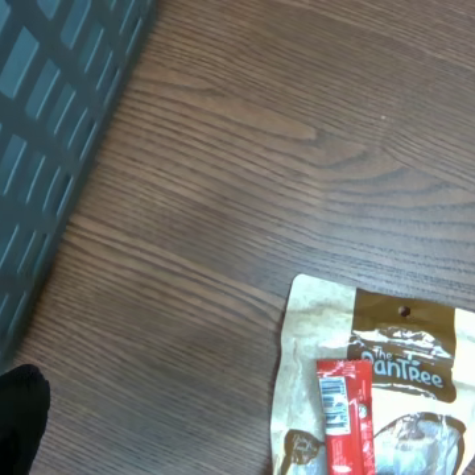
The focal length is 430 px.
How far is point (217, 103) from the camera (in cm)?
31.1
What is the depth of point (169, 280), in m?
0.29
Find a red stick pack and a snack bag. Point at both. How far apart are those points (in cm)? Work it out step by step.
Red stick pack: pixel (343, 375), depth ~ 26.1 cm
Snack bag: pixel (434, 347), depth ~ 27.7 cm
Difference in the image plane ~ 6.3 cm
Depth difference = 27.7 - 26.1 = 1.6 cm
Straight-line distance = sqrt(difference in the image plane**2 + depth difference**2) = sqrt(6.3**2 + 1.6**2) = 6.5 cm
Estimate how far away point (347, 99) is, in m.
0.32
